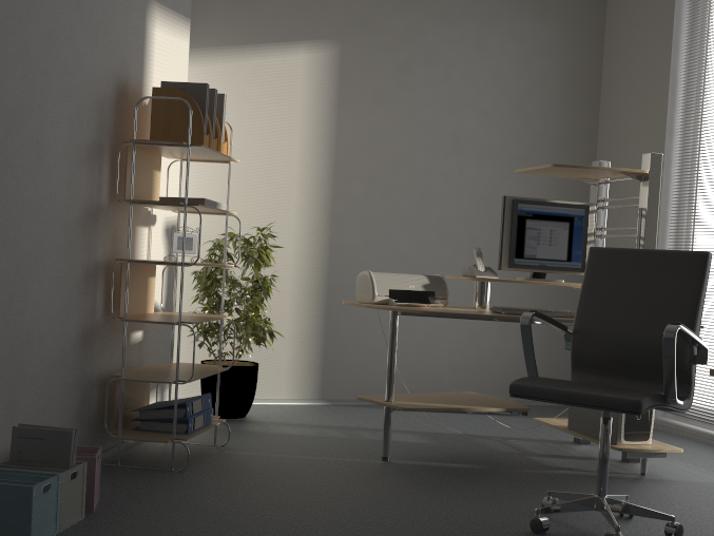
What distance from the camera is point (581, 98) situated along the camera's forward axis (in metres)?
6.62

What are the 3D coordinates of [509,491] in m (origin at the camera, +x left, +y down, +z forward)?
(-0.65, 0.94, 3.89)

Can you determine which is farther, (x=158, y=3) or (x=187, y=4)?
(x=187, y=4)

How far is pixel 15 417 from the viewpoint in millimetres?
3403

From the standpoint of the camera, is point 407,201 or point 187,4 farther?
point 407,201

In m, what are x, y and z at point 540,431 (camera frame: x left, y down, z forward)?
(-1.09, 0.96, 5.46)

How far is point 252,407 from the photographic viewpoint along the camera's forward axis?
577 centimetres

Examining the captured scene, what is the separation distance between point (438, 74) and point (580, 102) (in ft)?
3.63

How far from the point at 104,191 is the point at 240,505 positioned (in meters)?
1.49

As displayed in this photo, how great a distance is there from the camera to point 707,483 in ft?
13.9

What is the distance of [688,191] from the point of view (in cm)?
589

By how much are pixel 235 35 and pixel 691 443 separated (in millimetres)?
3671

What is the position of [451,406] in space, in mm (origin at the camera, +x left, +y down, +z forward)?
(-444, 649, 4335)

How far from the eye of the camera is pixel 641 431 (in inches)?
172

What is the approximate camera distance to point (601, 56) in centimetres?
667

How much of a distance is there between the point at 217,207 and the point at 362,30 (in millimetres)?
2230

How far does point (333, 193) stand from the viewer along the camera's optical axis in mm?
6077

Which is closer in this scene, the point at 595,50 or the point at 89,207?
the point at 89,207

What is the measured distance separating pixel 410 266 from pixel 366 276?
1.76m

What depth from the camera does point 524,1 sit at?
21.2 feet

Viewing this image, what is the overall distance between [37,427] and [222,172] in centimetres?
293

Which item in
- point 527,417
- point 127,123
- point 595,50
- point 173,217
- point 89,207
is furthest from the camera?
point 595,50

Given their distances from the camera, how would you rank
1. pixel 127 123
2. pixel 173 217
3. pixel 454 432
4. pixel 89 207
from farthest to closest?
1. pixel 454 432
2. pixel 173 217
3. pixel 127 123
4. pixel 89 207
